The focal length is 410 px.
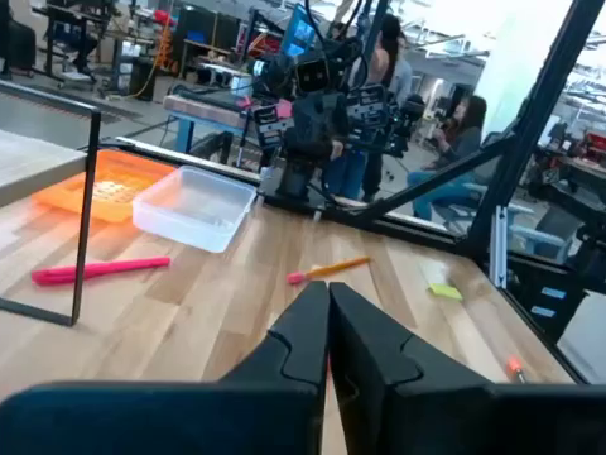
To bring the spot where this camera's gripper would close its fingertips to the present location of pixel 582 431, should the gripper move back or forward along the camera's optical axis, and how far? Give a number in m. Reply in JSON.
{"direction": "back", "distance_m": 0.074}

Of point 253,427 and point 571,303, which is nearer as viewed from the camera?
point 253,427

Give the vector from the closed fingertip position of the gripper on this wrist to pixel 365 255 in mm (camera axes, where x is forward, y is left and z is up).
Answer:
(544, -91, -25)

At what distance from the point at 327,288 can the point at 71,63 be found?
5197 mm

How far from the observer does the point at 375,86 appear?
0.556 m

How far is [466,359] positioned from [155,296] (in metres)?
0.341

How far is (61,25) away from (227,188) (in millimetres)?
4671

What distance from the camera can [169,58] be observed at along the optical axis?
163.77 inches

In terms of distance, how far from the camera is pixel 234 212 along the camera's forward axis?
66.2cm

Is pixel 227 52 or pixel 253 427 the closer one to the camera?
pixel 253 427

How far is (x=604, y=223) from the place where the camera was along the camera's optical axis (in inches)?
30.46

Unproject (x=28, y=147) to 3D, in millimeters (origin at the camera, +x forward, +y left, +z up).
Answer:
(267, 183, 53)

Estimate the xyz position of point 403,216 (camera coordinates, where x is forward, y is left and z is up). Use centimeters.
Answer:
(84.6, -20.6, 2.2)

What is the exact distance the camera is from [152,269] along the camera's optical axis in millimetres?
450

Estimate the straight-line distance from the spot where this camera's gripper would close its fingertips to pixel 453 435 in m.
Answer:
0.068

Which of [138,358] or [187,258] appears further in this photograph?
[187,258]

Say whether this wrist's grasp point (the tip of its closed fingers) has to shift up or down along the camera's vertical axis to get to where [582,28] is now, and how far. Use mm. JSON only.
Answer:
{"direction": "up", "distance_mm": 337}

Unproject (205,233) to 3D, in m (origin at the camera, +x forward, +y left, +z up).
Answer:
(0.512, 0.123, -0.007)

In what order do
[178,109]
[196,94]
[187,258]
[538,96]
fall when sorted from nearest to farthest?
[187,258], [538,96], [178,109], [196,94]

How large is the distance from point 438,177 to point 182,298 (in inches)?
20.02

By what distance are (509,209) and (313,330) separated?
2.671ft

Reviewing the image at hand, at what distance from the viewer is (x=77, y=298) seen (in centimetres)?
33.0

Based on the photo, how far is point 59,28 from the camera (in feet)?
13.740

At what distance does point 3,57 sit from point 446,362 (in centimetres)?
546.9

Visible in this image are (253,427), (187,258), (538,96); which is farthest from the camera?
(538,96)

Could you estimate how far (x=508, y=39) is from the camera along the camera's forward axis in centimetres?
369.2

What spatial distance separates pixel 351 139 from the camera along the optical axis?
1.916 ft
